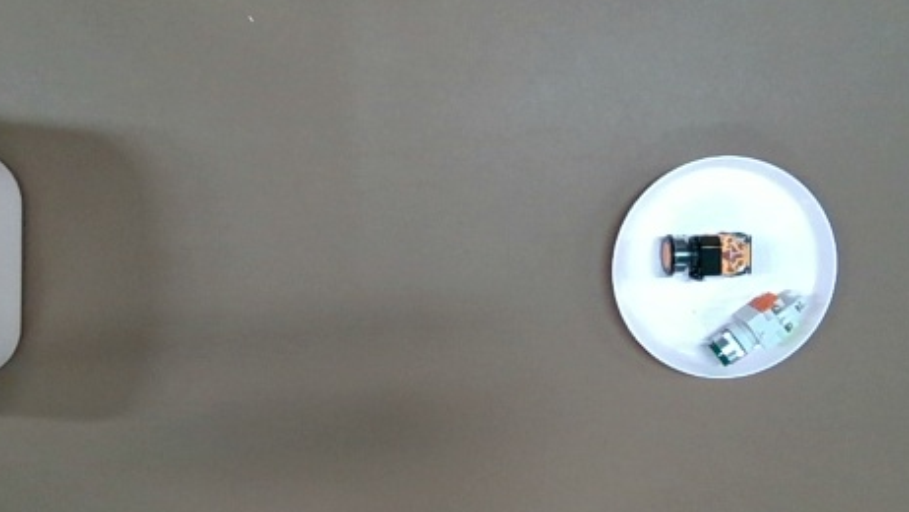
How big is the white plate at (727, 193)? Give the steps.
Physical size ≈ 18.3 cm
Edges: (612, 266), (835, 266)
Apparent size = 835 - 612 = 223 px
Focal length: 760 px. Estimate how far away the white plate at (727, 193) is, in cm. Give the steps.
Distance from the camera = focal length × physical size / apparent size = 760 × 18.3 / 223 = 62.4 cm
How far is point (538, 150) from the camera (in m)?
0.638
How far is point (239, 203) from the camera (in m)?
0.652
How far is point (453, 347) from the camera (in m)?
0.660
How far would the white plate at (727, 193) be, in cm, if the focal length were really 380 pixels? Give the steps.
Distance from the camera = focal length × physical size / apparent size = 380 × 18.3 / 223 = 31.2 cm
